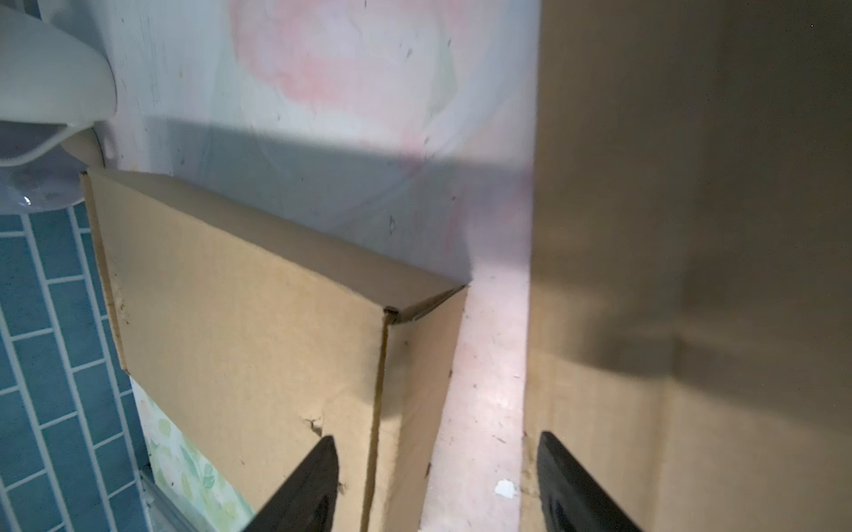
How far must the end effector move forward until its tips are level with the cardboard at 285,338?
Approx. 4.3 centimetres.
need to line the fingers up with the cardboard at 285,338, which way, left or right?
Easy: left.
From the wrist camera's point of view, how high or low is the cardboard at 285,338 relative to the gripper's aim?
0.8 centimetres up relative to the gripper axis.
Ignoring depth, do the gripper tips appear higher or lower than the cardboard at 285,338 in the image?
The gripper tips are lower in the image.
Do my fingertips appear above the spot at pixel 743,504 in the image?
Yes.
